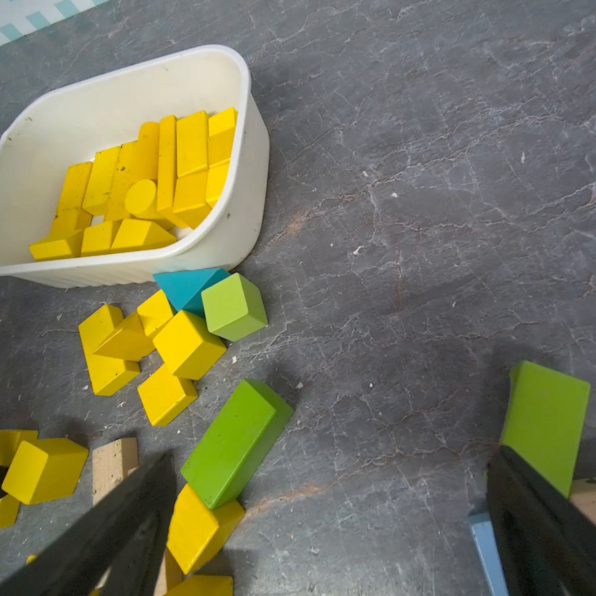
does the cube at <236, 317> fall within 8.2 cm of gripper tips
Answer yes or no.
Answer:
No.
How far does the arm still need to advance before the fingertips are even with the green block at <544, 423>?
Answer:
Looks like 4.8 cm.
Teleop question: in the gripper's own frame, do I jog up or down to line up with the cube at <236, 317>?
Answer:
The gripper should go down.
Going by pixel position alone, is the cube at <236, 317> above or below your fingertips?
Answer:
The cube at <236, 317> appears above the fingertips in the shot.
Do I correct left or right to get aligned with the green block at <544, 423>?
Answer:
I'm going with right.
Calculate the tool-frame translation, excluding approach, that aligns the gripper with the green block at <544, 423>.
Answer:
You'd move 9.8 cm right and 3.1 cm down.
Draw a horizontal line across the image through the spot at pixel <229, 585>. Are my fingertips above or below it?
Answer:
In the image, the fingertips are above the spot at pixel <229, 585>.
